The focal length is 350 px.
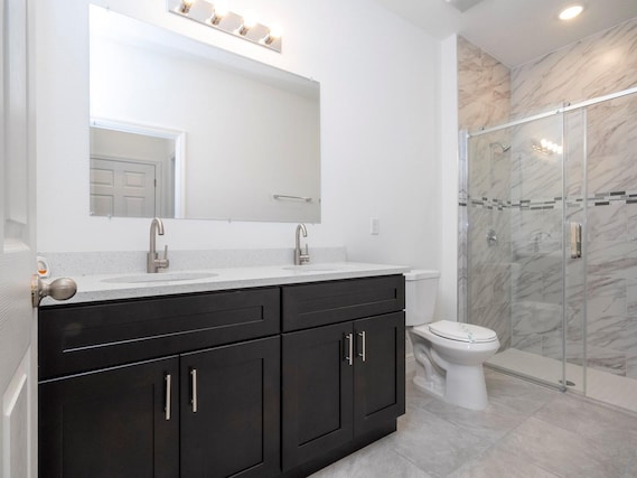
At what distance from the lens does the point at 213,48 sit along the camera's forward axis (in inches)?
68.2

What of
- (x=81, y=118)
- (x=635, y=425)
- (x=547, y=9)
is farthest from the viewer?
(x=547, y=9)

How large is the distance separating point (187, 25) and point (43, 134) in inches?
32.5

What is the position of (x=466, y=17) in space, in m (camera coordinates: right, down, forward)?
(1.08, -1.63, 2.54)

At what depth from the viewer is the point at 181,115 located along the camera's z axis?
5.42 feet

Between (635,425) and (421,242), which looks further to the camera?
(421,242)

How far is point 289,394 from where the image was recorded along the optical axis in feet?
4.34

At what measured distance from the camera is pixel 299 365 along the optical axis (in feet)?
4.47

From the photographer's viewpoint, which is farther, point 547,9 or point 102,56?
point 547,9

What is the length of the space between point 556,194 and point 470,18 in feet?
4.71

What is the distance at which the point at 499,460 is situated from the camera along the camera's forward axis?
5.08 ft

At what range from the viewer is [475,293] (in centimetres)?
280

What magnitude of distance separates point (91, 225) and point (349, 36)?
1.90 meters

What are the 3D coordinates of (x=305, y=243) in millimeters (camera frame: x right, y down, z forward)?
(-79, 26, 2017)

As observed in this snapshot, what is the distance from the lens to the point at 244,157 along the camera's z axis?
1835 mm

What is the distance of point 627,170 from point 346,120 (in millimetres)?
2114

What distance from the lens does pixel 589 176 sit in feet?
8.91

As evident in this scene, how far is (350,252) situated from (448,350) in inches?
32.1

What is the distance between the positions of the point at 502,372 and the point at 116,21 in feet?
10.3

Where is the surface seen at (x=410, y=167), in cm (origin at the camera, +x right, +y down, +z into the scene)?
(69, -54, 261)

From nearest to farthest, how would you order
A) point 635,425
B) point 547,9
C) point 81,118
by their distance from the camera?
1. point 81,118
2. point 635,425
3. point 547,9

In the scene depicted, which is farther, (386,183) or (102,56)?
(386,183)

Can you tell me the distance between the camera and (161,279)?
1448mm
